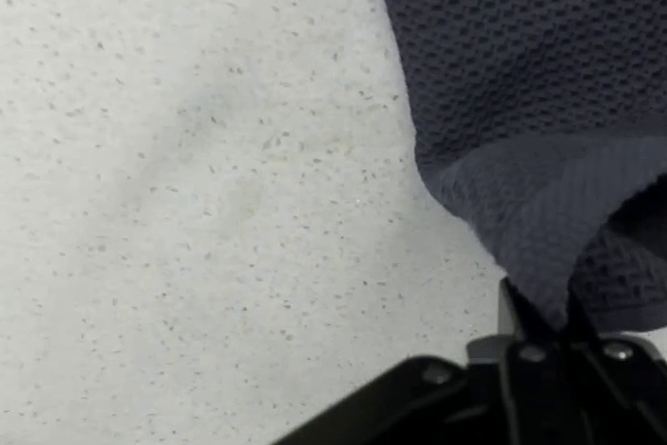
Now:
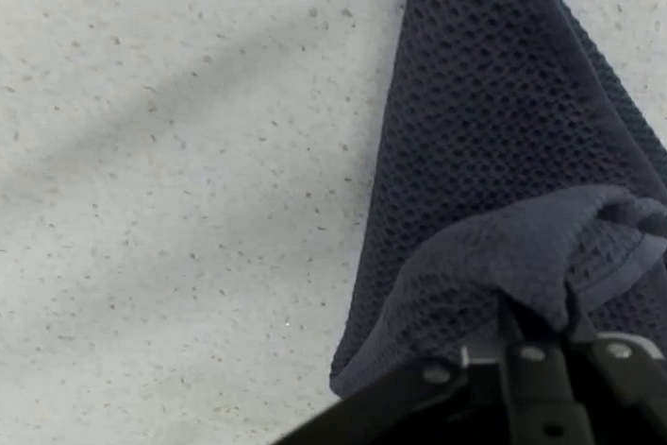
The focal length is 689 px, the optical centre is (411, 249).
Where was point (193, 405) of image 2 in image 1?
[239, 150]
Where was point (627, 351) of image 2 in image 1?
on the gripper
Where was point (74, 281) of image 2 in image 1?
[47, 27]
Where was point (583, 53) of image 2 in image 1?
out of view
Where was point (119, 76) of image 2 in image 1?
out of view
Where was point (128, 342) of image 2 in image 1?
[137, 89]
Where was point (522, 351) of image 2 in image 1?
on the gripper
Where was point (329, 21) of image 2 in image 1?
out of view
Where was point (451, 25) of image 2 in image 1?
out of view
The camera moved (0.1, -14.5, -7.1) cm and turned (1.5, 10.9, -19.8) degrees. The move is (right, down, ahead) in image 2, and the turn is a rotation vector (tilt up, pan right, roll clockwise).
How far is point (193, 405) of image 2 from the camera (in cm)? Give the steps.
In image 1: (239, 150)
Lens distortion: small
Corrected for the turn = (239, 150) rotated by (-1.5, -10.9, 19.8) degrees = (140, 84)
Parallax in y = 84 - 405 = -321 px
Pixels from centre = 84 - 249 = -165 px
Depth = (focal length × move down - pixels from centre × move ahead) / parallax = (689 × (-14.5) - (-165) × (-7.1)) / (-321) = (-9990.5 - 1171.5) / (-321) = -11162 / (-321) = 34.8 cm
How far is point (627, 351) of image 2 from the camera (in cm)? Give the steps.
In image 1: it moves with the camera, so can't triangulate
Estimated depth ≈ 12.6 cm
